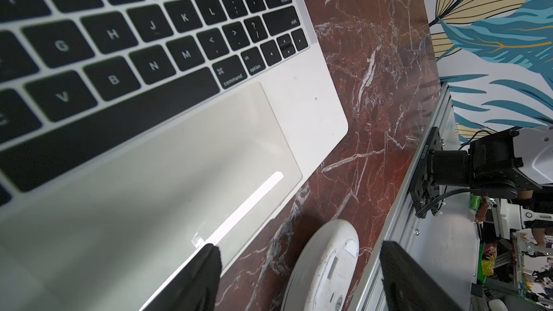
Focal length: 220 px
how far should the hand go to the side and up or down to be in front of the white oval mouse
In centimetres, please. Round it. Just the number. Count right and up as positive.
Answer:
(2, -7)
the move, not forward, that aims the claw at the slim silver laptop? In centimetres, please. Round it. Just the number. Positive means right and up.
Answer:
(-1, 2)
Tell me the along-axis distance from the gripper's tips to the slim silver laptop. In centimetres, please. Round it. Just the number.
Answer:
12
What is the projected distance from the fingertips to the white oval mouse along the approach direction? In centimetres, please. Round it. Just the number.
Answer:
4
